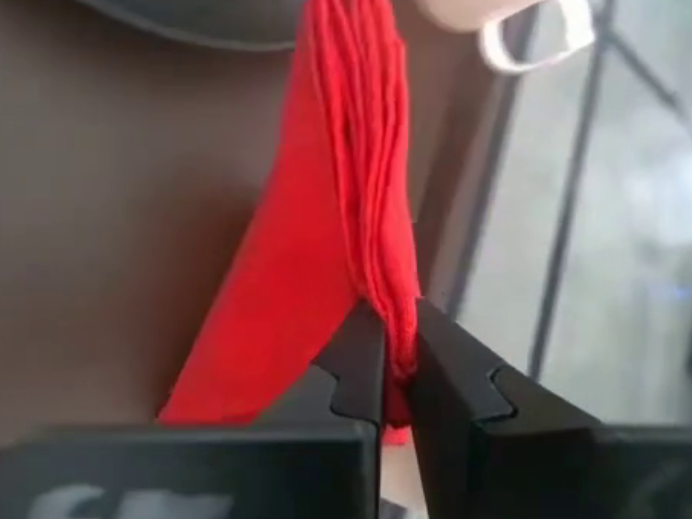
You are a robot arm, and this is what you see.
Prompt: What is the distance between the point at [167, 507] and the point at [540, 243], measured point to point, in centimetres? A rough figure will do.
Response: 186 centimetres

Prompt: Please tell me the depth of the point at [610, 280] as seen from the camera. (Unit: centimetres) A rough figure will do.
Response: 200 centimetres

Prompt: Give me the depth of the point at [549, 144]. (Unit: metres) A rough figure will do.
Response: 1.81 metres

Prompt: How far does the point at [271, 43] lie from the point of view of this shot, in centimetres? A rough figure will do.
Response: 21 centimetres

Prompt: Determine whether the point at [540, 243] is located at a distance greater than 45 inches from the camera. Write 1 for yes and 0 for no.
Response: 1

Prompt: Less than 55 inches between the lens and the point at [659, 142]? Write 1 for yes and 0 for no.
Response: 0

